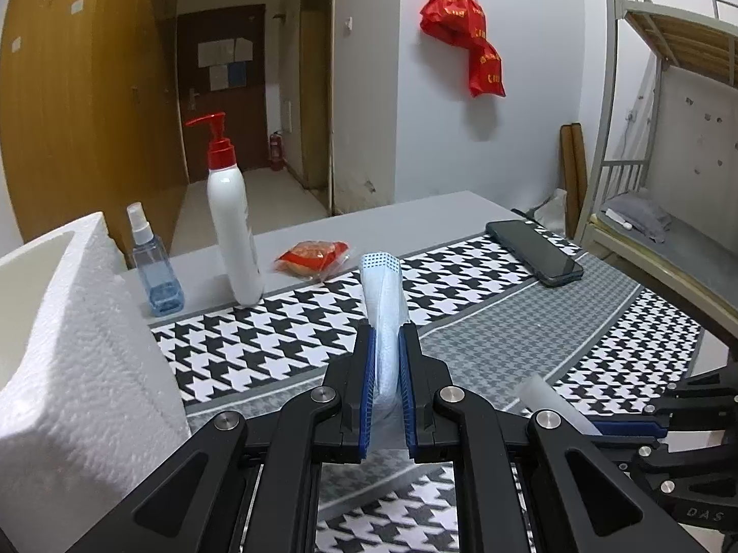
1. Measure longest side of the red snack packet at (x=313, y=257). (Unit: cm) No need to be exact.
9
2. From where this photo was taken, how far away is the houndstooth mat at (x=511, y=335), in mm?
287
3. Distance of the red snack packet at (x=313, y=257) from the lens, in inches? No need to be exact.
14
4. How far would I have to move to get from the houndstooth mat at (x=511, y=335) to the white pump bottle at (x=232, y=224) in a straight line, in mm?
291
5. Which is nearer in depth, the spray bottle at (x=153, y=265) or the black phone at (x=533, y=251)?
spray bottle
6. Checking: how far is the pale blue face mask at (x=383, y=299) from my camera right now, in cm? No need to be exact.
14
